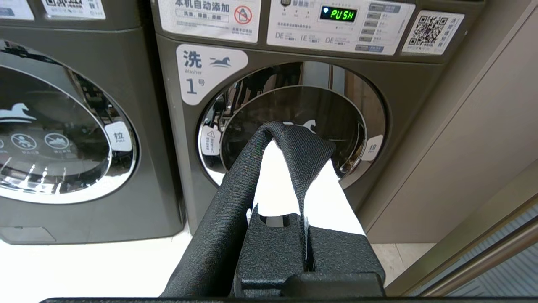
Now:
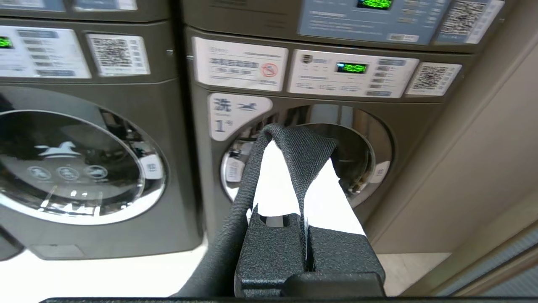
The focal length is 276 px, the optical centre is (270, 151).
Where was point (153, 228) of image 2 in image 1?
[128, 210]
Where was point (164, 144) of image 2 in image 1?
[132, 109]
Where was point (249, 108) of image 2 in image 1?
[223, 64]
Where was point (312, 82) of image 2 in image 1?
[292, 32]
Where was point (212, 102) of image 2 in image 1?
[180, 55]
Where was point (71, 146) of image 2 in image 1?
[24, 109]
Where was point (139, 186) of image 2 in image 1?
[107, 159]
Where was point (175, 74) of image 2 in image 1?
[137, 23]
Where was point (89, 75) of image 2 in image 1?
[32, 17]
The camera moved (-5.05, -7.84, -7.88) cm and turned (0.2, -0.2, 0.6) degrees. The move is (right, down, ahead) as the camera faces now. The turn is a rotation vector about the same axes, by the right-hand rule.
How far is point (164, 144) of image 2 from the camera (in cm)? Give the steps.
Same point in image 1: (132, 109)
Lens distortion: small
Without the rotation = (132, 109) rotated by (-0.2, 0.2, -0.6) degrees = (133, 111)
Parallax in y = 111 - 144 = -33 px
Pixels from centre = 111 - 151 = -40 px
Depth = (focal length * move down - pixels from centre * move ahead) / parallax = (276 * (-7.84) - (-40) * (-7.88)) / (-33) = (-2163.84 - 315.2) / (-33) = -2479.04 / (-33) = 75.1 cm
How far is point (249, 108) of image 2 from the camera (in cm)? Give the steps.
Same point in image 1: (223, 64)
Lens distortion: small
Without the rotation = (223, 64) rotated by (-0.2, 0.2, -0.6) degrees = (223, 66)
Parallax in y = 66 - 108 = -42 px
Pixels from centre = 66 - 151 = -85 px
Depth = (focal length * move down - pixels from centre * move ahead) / parallax = (276 * (-7.84) - (-85) * (-7.88)) / (-42) = (-2163.84 - 669.8) / (-42) = -2833.64 / (-42) = 67.5 cm
